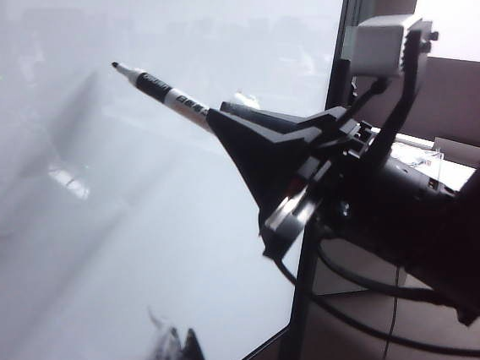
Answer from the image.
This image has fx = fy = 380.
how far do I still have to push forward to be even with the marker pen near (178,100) 0.203 m
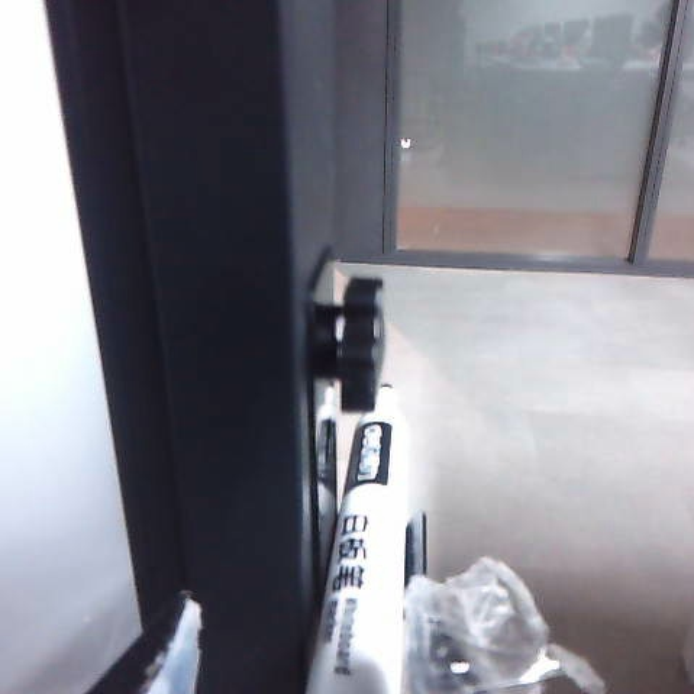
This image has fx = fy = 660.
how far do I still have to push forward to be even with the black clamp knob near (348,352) 0.021 m
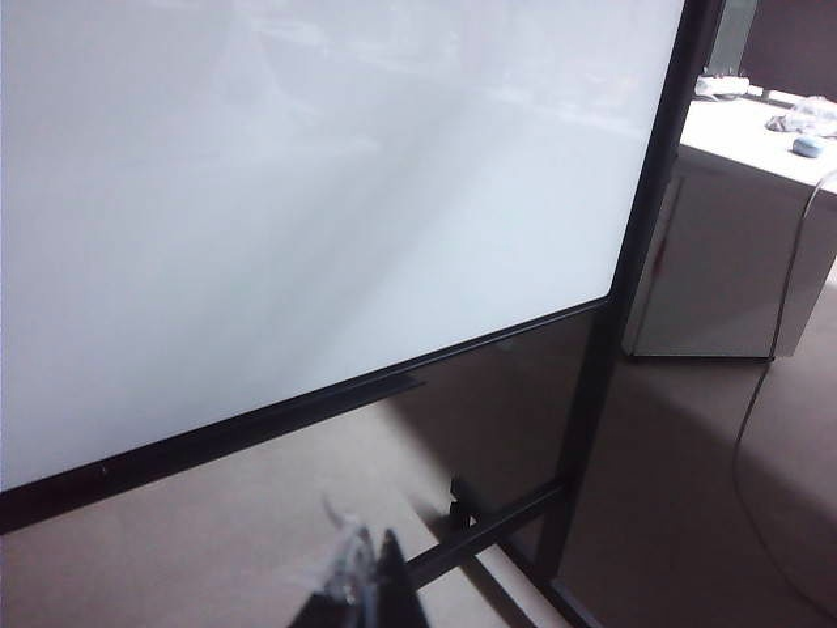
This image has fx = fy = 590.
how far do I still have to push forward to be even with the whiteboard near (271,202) 0.349 m
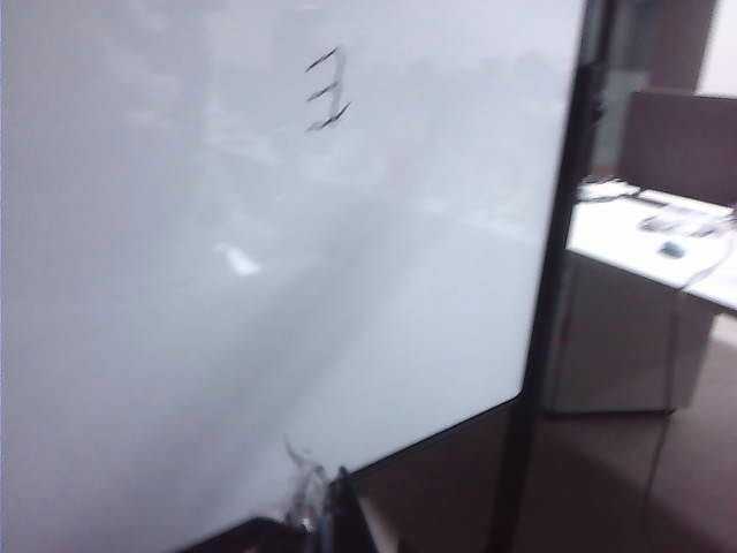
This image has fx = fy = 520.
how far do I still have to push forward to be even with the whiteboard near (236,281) 0.323 m
